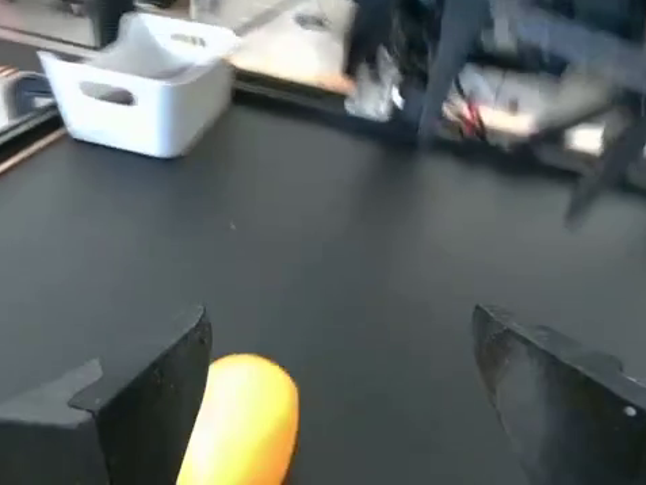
> How far is the white basket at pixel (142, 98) from the end effector fingertips?
Approx. 369 millimetres.
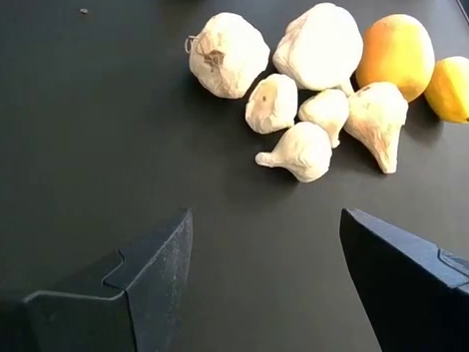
> How far is the round yellow fruit at pixel (457, 92) from the end effector fingertips?
Approx. 267 millimetres.
